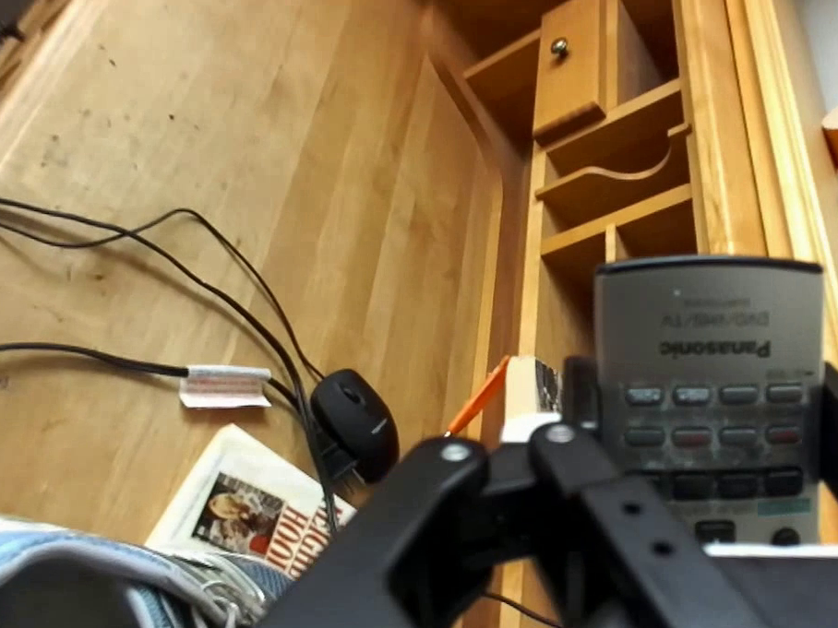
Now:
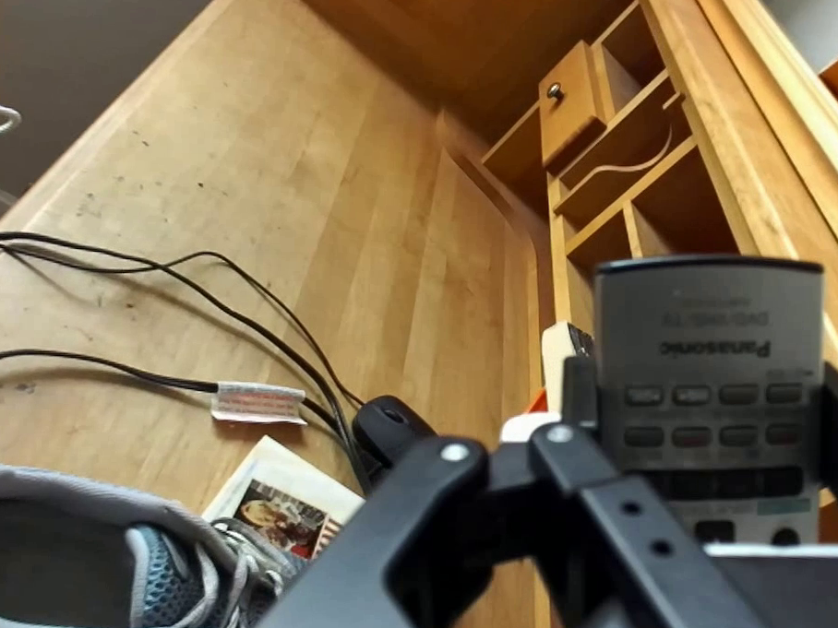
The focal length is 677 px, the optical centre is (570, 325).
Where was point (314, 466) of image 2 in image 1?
[275, 452]
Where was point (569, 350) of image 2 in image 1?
[534, 393]
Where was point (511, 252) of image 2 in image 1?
[479, 187]
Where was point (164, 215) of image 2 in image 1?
[133, 159]
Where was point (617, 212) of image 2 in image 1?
[600, 232]
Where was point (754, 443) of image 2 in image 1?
moved
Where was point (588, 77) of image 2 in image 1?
[597, 39]
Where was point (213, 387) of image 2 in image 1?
[183, 372]
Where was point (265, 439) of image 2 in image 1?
[231, 427]
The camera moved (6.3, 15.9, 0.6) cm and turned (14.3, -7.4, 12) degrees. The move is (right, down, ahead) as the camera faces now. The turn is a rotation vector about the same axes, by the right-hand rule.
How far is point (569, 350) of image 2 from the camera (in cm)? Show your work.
Same point in image 1: (534, 393)
Lens distortion: small
With the camera's turn undone = (534, 393) rotated by (-14.3, 7.4, -12) degrees = (656, 568)
Disparity in y = 568 − 350 = 218 px
Pixels from centre = 568 − 325 = 243 px
Depth = (focal length × move down − pixels from centre × move ahead) ÷ disparity = (677 × 15.9 − 243 × 0.6) ÷ 218 = (10764.3 − 145.8) ÷ 218 = 10618.5 ÷ 218 = 48.7 cm
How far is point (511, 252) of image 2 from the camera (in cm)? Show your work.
Same point in image 1: (479, 187)
Lens distortion: small
With the camera's turn undone = (479, 187) rotated by (-14.3, 7.4, -12) degrees = (559, 370)
Disparity in y = 370 − 252 = 118 px
Pixels from centre = 370 − 325 = 45 px
Depth = (focal length × move down − pixels from centre × move ahead) ÷ disparity = (677 × 15.9 − 45 × 0.6) ÷ 118 = (10764.3 − 27) ÷ 118 = 10737.3 ÷ 118 = 91.0 cm
